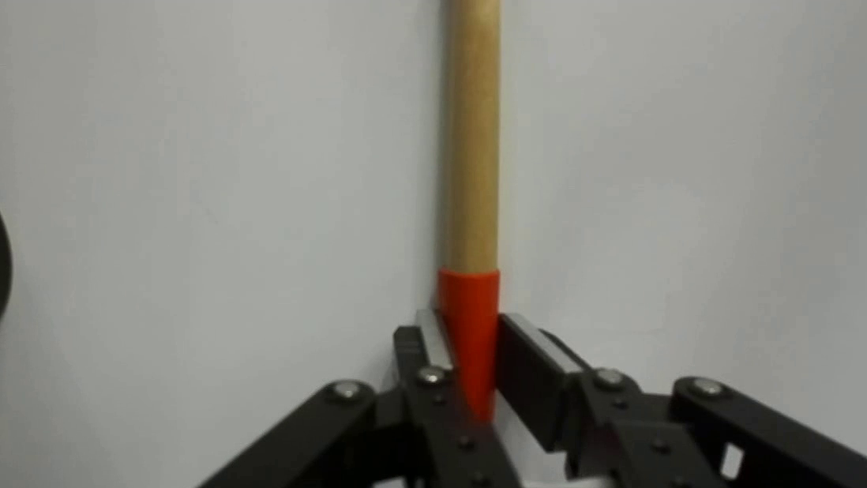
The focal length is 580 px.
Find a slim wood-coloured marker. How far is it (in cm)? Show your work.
Position in the image: (470, 275)
Opposite edges: (447, 208), (498, 210)
Size in the image = √((498 - 447)² + (210 - 208)²) = 51 px
Real size ≈ 1.4 cm
Depth = focal length × real size / size in the image = 580 × 1.4 / 51 = 15.9 cm
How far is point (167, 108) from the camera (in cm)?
18.3
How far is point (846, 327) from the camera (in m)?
0.167
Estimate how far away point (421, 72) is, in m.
0.168
